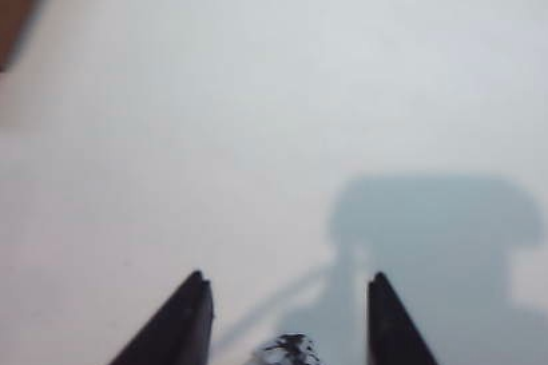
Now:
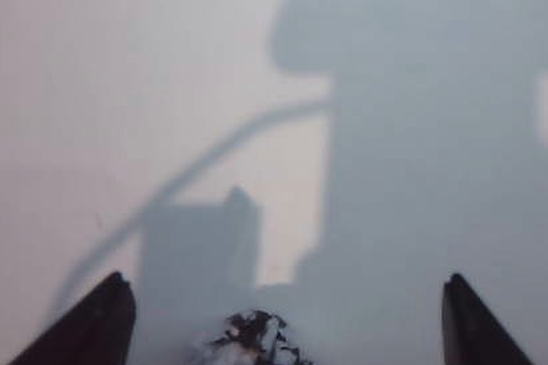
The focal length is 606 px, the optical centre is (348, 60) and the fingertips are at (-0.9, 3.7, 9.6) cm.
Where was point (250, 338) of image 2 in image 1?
[292, 345]
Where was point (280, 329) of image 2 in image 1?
[309, 344]
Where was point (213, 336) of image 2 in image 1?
[269, 345]
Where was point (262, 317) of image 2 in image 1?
[300, 335]
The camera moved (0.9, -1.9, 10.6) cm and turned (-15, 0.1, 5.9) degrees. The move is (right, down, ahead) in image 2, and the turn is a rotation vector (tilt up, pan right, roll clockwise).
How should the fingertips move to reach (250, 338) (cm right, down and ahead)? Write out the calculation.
In image 1: (292, 345)
Lens distortion: small
Corrected for the turn = (292, 345) rotated by (15, -0.1, -5.9) degrees = (315, 173)
Parallax in y = 173 - 338 = -165 px
Pixels from centre = 173 - 60 = 113 px
Depth = (focal length × move down - pixels from centre × move ahead) / parallax = (606 × (-1.9) - 113 × 10.6) / (-165) = (-1151.4 - 1197.8) / (-165) = -2349.2 / (-165) = 14.2 cm
Right of the camera = (x - centre x) × depth / focal length = (250 - 348) × 14.2 / 606 = -2.3 cm
Down from the camera = (y - centre y) × depth / focal length = (338 - 60) × 14.2 / 606 = 6.5 cm
Offset = (right, down, depth) - fingertips = (-2.3, 6.5, 14.2) - (-0.9, 3.7, 9.6) = (-1.4, 2.8, 4.6) cm
Would closing now pinch that exact spot? no
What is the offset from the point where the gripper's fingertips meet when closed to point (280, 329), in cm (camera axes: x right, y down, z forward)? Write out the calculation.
In image 1: (309, 344)
Lens distortion: small
Corrected for the turn = (309, 344) rotated by (15, -0.1, -5.9) degrees = (330, 171)
Parallax in y = 171 - 329 = -158 px
Pixels from centre = 171 - 60 = 111 px
Depth = (focal length × move down - pixels from centre × move ahead) / parallax = (606 × (-1.9) - 111 × 10.6) / (-158) = (-1151.4 - 1176.6) / (-158) = -2328 / (-158) = 14.7 cm
Right of the camera = (x - centre x) × depth / focal length = (280 - 348) × 14.7 / 606 = -1.6 cm
Down from the camera = (y - centre y) × depth / focal length = (329 - 60) × 14.7 / 606 = 6.5 cm
Offset = (right, down, depth) - fingertips = (-1.6, 6.5, 14.7) - (-0.9, 3.7, 9.6) = (-0.7, 2.8, 5.1) cm
Would closing now pinch that exact spot? no
